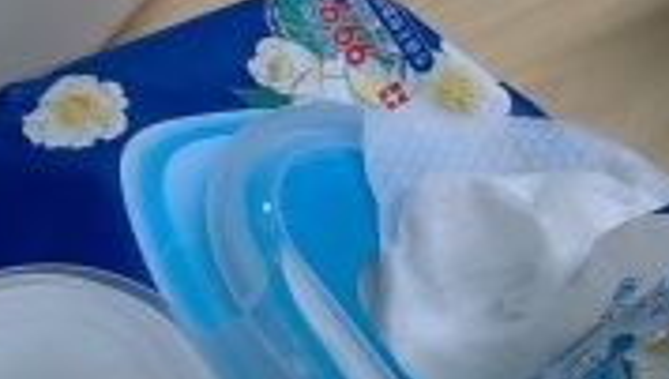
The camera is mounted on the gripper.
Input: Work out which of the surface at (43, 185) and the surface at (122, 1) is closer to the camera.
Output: the surface at (43, 185)
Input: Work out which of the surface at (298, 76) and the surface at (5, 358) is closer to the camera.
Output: the surface at (5, 358)
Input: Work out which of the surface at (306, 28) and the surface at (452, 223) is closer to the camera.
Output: the surface at (452, 223)
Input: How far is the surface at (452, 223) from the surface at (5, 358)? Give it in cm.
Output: ~9.0 cm
